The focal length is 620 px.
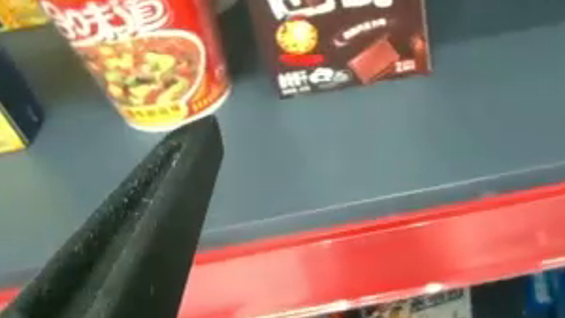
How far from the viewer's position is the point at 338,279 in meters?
0.280

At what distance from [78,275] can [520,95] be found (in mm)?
269

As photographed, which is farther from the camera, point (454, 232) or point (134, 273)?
point (454, 232)

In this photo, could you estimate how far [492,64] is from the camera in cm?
33.3

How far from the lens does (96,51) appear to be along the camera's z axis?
31.2 centimetres

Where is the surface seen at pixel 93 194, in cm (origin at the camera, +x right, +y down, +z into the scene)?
(-8.9, 1.8, 32.4)

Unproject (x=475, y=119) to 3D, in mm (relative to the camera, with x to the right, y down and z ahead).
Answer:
(98, -20, 301)

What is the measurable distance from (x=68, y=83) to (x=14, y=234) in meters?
0.121

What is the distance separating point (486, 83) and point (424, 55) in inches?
1.46

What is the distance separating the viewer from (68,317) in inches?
3.49

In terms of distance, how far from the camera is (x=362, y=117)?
1.054 ft

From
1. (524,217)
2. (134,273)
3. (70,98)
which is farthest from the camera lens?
(70,98)

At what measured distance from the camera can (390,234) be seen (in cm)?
27.1

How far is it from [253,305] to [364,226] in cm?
6.2

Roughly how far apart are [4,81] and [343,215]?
195 mm

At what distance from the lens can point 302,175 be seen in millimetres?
300

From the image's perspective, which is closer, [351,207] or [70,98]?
[351,207]

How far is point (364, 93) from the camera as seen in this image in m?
0.337

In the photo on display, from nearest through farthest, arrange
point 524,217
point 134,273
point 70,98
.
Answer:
point 134,273 → point 524,217 → point 70,98

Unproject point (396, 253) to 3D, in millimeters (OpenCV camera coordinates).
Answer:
(52, 42, 273)

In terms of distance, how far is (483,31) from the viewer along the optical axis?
36.0 cm

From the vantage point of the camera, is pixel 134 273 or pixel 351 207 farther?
pixel 351 207

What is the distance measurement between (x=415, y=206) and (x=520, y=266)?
0.185 feet
